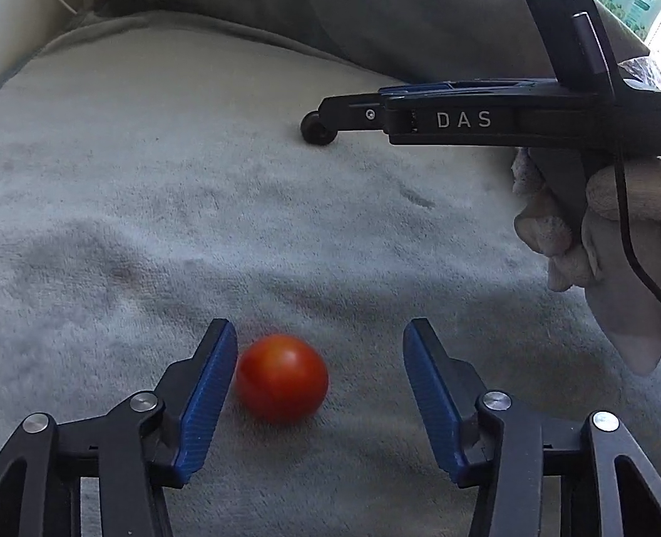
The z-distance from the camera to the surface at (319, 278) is 17.2 cm.
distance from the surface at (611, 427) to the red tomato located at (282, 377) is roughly 9.3 cm
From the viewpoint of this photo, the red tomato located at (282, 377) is 11.7 cm away.
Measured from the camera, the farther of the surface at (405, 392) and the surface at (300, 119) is the surface at (300, 119).
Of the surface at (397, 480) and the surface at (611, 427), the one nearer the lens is the surface at (611, 427).
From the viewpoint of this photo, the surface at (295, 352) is 12.4 cm away.
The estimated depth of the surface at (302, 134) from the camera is 24.3 cm.
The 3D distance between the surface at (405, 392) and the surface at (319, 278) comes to 6.3 cm.
